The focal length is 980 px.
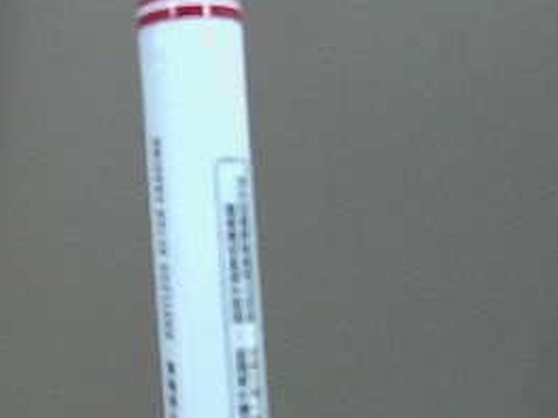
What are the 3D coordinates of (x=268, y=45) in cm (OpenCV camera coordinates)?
(-0.4, -5.1, 30.9)

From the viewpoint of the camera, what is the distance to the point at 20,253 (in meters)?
0.293

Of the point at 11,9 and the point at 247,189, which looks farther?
the point at 11,9

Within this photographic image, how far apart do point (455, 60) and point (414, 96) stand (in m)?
0.017

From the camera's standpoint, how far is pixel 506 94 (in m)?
0.325

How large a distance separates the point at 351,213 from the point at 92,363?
93mm

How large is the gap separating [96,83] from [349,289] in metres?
0.102

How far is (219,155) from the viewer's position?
0.420 ft

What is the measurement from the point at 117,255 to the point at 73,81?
0.055 metres

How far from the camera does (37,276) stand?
0.294m

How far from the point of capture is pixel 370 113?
0.316 metres

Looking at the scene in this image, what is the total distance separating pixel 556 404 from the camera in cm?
32.8

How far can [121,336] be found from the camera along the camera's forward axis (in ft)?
0.982

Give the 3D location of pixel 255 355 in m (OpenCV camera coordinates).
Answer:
(-0.003, 0.019, 0.131)

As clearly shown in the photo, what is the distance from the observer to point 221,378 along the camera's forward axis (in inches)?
5.03

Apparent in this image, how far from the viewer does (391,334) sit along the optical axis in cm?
31.7

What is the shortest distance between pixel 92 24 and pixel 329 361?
12.8 centimetres

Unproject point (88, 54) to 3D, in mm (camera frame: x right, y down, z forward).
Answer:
(-58, -48, 298)

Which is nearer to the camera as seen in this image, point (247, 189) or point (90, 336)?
point (247, 189)

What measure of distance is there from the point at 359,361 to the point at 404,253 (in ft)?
0.121
